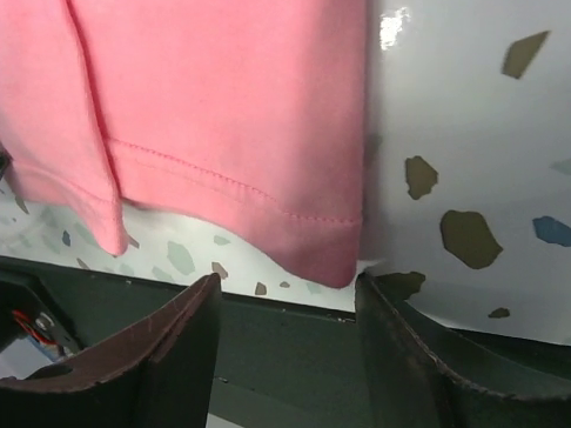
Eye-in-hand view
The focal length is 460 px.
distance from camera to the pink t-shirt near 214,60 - 12.1 centimetres
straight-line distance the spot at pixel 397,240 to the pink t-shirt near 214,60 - 6.9 centimetres
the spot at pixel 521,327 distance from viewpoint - 12.5 centimetres
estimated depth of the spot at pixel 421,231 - 12.4 centimetres
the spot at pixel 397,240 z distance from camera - 13.1 centimetres
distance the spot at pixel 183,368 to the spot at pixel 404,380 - 4.6 centimetres
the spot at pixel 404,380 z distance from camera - 9.0 centimetres
